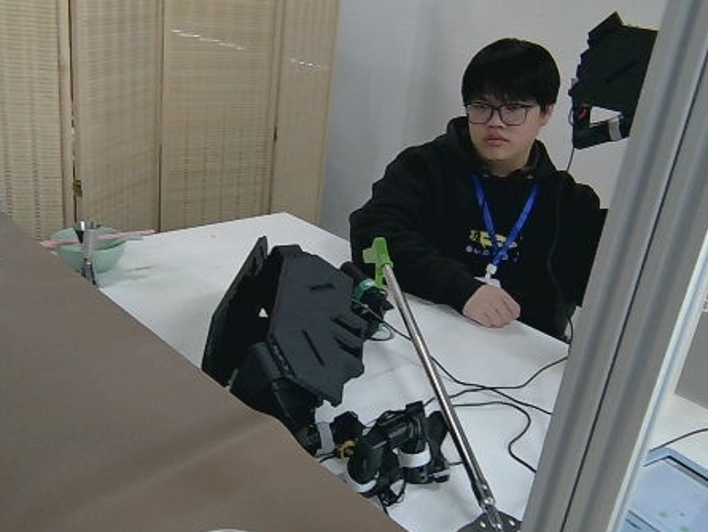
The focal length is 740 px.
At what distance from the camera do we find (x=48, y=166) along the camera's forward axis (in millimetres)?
1798

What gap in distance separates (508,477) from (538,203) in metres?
0.790

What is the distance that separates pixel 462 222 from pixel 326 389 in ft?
2.599

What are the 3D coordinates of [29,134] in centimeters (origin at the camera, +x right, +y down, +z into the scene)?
(-76.9, -31.1, 174.6)

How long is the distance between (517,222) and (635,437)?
1.147 metres

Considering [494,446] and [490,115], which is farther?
[490,115]

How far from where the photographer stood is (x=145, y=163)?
6.911 feet

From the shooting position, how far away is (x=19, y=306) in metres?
1.035

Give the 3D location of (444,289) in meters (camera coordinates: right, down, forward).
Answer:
(0.176, 0.045, 1.433)

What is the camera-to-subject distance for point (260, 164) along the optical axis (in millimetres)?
2449

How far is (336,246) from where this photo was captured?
5.548 ft

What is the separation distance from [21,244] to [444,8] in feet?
6.861

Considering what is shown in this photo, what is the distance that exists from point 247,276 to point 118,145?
3.549 ft

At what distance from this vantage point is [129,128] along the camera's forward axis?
6.574ft

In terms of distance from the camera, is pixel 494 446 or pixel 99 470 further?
pixel 494 446

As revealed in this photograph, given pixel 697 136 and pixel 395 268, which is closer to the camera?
pixel 697 136

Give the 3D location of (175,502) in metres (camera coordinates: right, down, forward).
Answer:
(-0.171, 0.227, 0.697)

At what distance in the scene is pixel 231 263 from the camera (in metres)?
1.508

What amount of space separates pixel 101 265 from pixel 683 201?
1099 millimetres

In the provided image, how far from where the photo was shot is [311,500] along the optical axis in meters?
0.720

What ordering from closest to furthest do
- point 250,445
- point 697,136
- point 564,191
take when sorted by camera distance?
point 697,136, point 250,445, point 564,191

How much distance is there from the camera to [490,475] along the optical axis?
3.153 feet

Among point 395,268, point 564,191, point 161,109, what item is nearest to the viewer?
point 395,268
